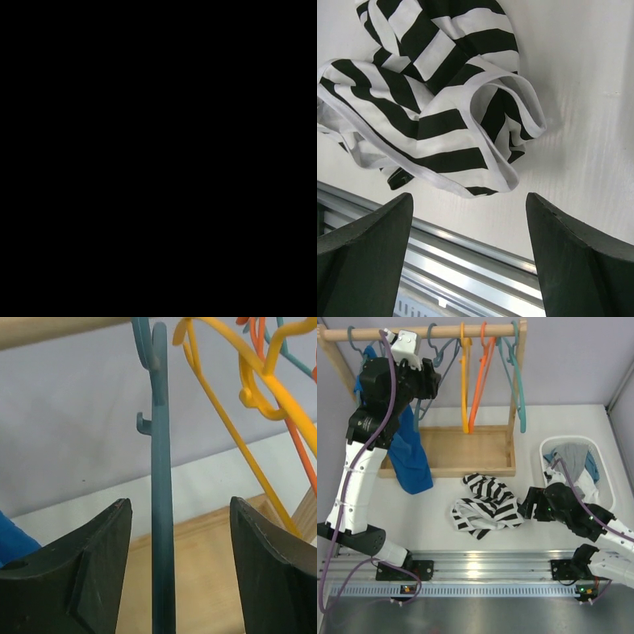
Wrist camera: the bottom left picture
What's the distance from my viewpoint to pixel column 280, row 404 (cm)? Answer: Roughly 18 centimeters from the viewpoint.
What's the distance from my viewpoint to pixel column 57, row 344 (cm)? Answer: Roughly 45 centimeters from the viewpoint.
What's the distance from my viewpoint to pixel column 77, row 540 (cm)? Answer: Roughly 9 centimeters from the viewpoint.
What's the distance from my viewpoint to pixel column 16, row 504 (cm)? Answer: Roughly 70 centimeters from the viewpoint.
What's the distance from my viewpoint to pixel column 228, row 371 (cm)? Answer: Roughly 59 centimeters from the viewpoint.
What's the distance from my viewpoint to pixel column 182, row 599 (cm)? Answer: Roughly 59 centimeters from the viewpoint.
